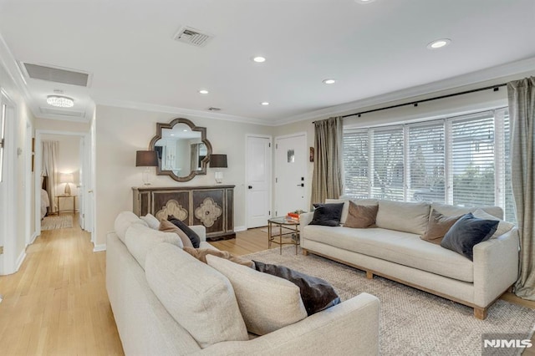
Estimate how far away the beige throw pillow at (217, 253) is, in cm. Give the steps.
Edge pixels: (188, 253), (251, 260)
Actual size ≈ 34.7 cm
Size in pixels = √((251 - 188)² + (260 - 253)²) = 63 px
Focal length ≈ 280 px
Distance = focal length · actual size / size in pixels = 280 · 34.7 / 63 = 154.2 cm
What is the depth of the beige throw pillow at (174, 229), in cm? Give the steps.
Edge pixels: (159, 222), (193, 247)
Actual size ≈ 34.0 cm
Size in pixels = √((193 - 159)² + (247 - 222)²) = 42 px
Distance = focal length · actual size / size in pixels = 280 · 34.0 / 42 = 226.7 cm
